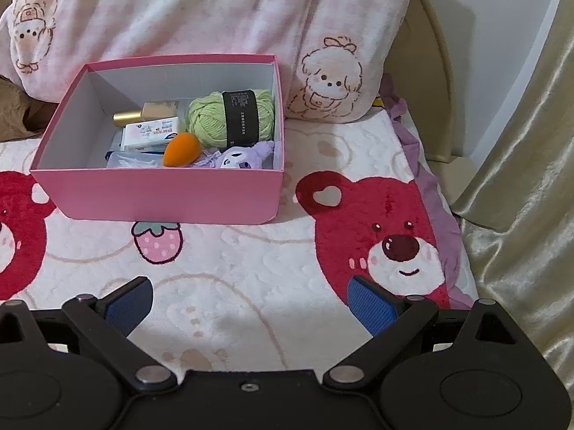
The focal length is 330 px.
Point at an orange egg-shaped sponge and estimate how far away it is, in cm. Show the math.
Location: (183, 148)
Endpoints: (165, 149), (201, 149)
Apparent size = 201 − 165 = 36 px
True size ≈ 4.5 cm
Distance from the camera = focal length × true size ÷ apparent size = 330 × 4.5 ÷ 36 = 41.2 cm
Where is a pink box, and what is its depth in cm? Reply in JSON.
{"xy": [222, 202], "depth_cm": 35.6}
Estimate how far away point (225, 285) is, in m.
0.359
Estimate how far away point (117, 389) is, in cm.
5.1
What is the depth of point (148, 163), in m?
0.420
